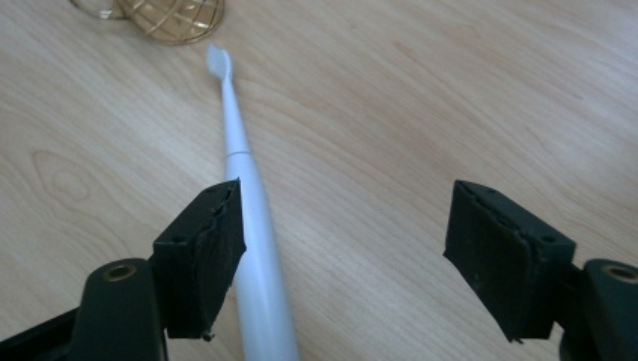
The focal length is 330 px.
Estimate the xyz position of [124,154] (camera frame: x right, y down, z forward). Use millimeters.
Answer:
(-117, -16, 196)

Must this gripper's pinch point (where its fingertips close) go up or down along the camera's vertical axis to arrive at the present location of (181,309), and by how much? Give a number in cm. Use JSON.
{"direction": "down", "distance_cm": 2.1}

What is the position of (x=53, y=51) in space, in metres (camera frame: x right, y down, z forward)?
(-0.178, -0.086, 0.218)

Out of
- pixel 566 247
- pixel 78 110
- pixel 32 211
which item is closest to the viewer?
pixel 566 247

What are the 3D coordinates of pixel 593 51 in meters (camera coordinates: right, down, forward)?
(0.235, -0.110, 0.277)

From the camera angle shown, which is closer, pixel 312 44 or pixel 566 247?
pixel 566 247

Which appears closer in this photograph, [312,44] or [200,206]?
[200,206]

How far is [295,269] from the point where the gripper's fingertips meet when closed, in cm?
8.5

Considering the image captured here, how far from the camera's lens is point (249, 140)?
209mm

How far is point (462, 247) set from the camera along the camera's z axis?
0.091m

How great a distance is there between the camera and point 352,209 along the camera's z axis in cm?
20.0

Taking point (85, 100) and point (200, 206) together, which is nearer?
point (200, 206)

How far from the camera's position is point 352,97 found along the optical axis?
0.759ft

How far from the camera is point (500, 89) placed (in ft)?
0.818

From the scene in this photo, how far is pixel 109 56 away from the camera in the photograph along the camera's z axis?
221mm

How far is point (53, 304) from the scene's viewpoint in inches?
6.40

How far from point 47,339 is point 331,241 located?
14.3 centimetres

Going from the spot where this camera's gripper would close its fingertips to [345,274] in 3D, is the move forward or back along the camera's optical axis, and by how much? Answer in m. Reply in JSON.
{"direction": "forward", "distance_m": 0.072}

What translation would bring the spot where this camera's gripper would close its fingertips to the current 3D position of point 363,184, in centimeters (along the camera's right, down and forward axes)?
(2.0, -0.4, 9.5)

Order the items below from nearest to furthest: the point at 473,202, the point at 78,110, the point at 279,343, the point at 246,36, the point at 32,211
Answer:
the point at 473,202
the point at 279,343
the point at 32,211
the point at 78,110
the point at 246,36

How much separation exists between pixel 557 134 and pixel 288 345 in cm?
23.7

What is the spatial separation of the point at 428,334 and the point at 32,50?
12.02 inches

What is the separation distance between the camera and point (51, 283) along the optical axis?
166 millimetres

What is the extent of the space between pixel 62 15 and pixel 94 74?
0.190 feet

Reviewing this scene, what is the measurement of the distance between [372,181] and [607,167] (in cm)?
17.4

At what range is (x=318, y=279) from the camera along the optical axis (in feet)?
0.597

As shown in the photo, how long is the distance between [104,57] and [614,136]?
0.372 m
